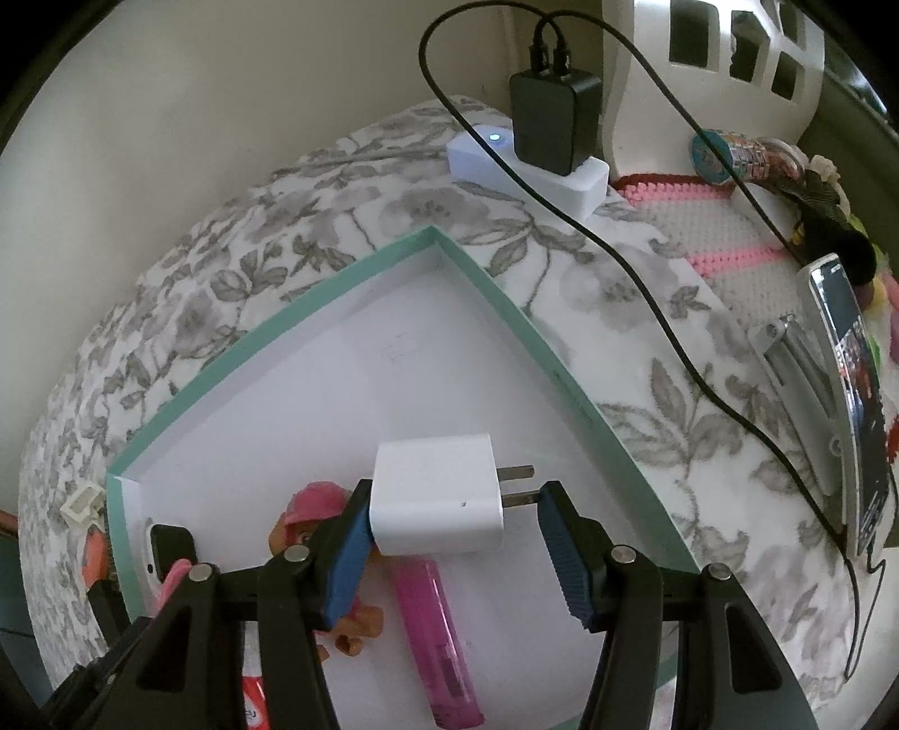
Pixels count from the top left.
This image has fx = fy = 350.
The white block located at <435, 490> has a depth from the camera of 10.7 cm.
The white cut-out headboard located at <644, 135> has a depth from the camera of 19.0 cm.
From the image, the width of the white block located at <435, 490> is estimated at 4.1 cm.
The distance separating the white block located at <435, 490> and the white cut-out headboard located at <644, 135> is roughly 30.3 cm.
